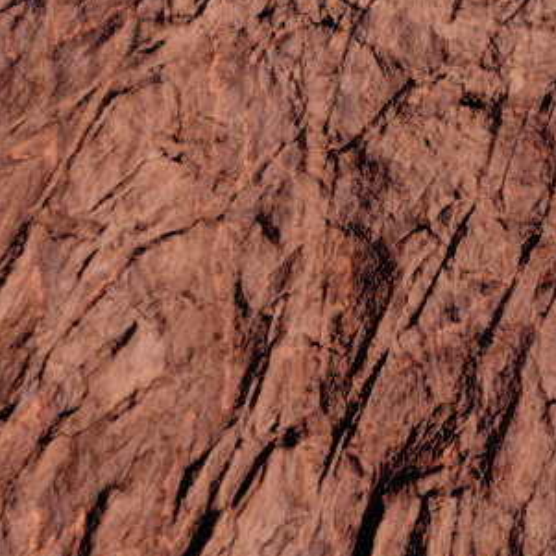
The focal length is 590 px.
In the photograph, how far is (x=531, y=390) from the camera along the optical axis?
3423mm

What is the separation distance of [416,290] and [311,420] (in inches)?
37.1

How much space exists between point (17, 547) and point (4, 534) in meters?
0.09

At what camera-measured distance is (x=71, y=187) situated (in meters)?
3.69

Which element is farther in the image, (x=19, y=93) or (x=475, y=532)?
(x=19, y=93)

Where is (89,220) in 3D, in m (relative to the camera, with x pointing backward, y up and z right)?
(-3.65, 0.37, -1.09)

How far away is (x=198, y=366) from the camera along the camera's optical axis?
3.62m

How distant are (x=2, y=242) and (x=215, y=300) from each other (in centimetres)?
128

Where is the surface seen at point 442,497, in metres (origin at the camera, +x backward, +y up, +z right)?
(-3.45, -1.16, 0.92)

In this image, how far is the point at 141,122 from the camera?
3.68 m

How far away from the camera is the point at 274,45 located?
3585mm

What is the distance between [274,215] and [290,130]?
21.0 inches

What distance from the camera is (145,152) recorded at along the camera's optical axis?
3.66 meters

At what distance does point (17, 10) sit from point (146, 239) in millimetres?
1879

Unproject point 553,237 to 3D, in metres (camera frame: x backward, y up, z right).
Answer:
(-3.40, 0.24, 1.65)

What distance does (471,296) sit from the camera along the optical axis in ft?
11.4

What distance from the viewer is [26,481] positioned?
3.57 meters

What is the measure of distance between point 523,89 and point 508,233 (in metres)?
0.90

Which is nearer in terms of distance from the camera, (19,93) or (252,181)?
(252,181)

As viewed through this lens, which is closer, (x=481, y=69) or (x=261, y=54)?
(x=481, y=69)

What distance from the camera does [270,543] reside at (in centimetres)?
351
